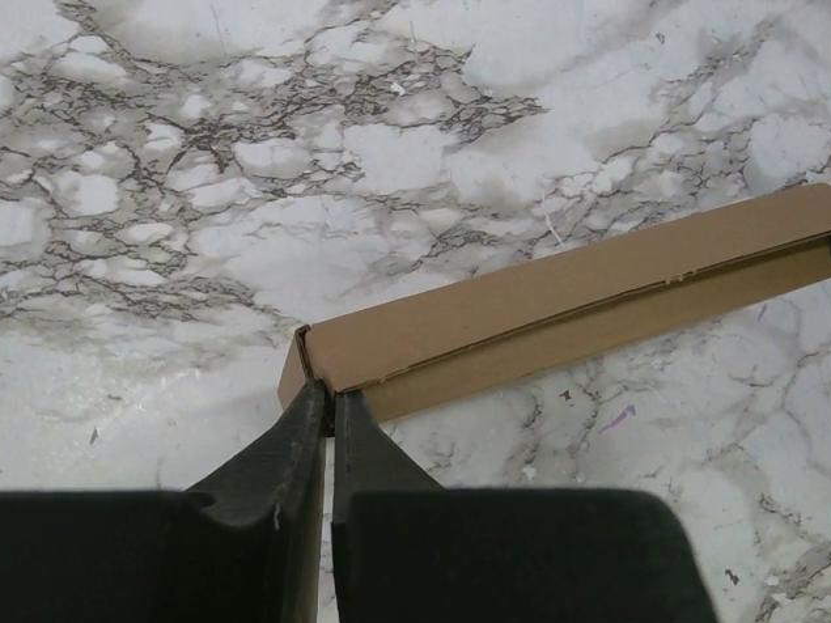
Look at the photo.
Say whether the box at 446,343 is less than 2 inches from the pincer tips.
Yes
